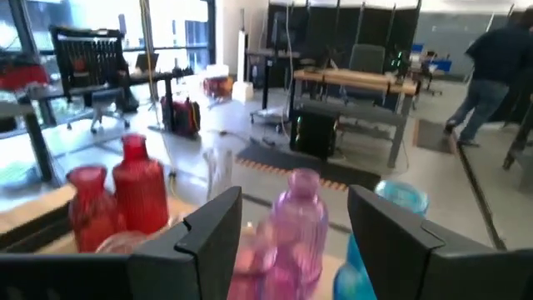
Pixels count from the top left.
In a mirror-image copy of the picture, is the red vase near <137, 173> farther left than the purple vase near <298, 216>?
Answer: no
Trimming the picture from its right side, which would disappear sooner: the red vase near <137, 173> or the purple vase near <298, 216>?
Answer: the purple vase
